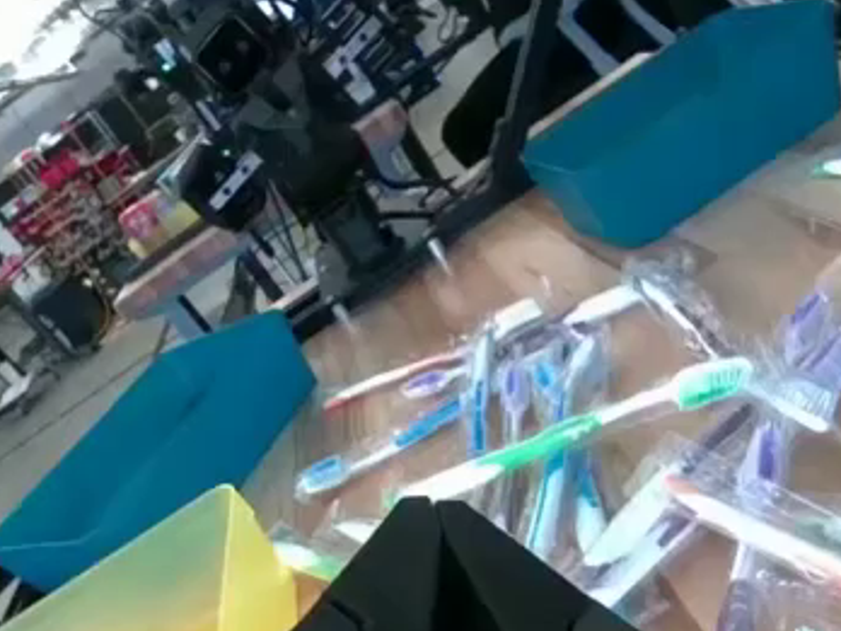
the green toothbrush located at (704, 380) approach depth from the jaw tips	23 cm
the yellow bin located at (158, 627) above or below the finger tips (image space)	Below
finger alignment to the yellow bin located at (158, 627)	14 cm to the left, 23 cm down
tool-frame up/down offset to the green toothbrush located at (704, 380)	5 cm down
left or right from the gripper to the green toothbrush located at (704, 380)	Right
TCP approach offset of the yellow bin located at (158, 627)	31 cm
